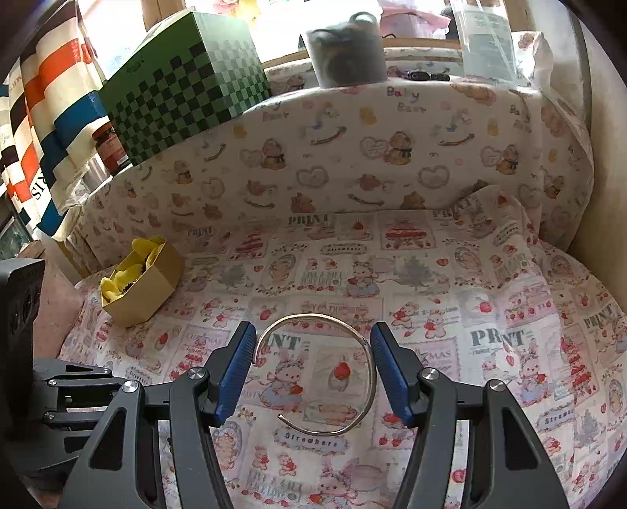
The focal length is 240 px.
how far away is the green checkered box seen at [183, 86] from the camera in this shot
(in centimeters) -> roughly 16.3 centimeters
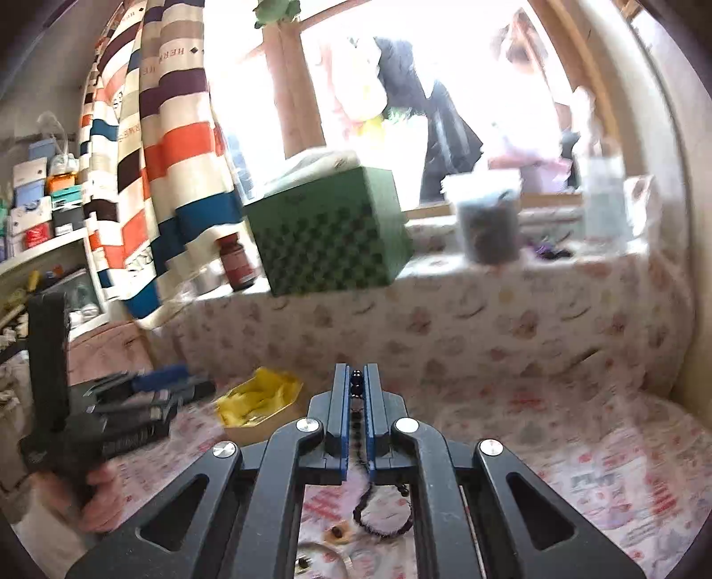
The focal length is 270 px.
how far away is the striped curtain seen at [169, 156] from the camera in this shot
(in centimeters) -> roughly 33.8 centimeters
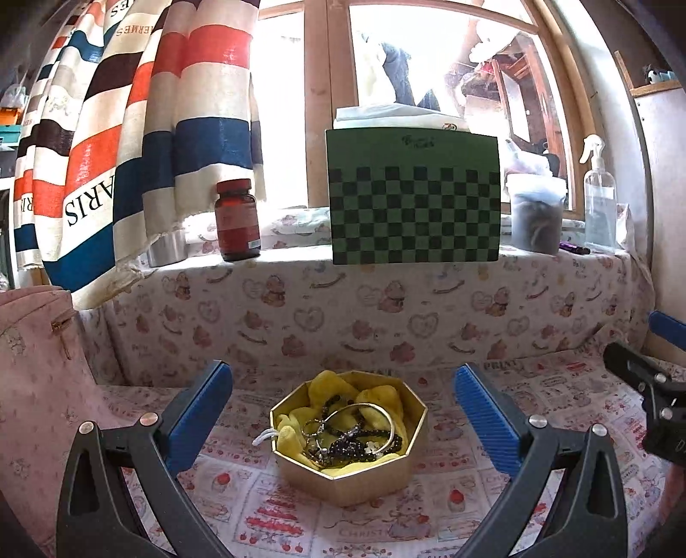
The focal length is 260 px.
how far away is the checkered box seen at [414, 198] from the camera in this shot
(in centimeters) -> roughly 23.0 centimeters
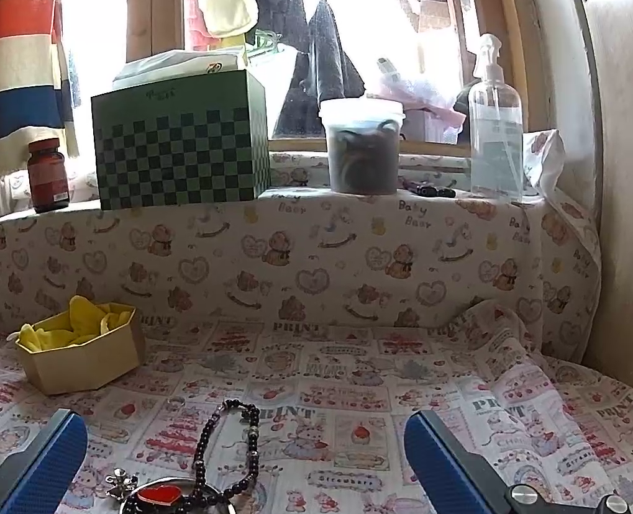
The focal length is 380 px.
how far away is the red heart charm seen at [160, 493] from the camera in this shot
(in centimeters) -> roughly 16.6 centimeters
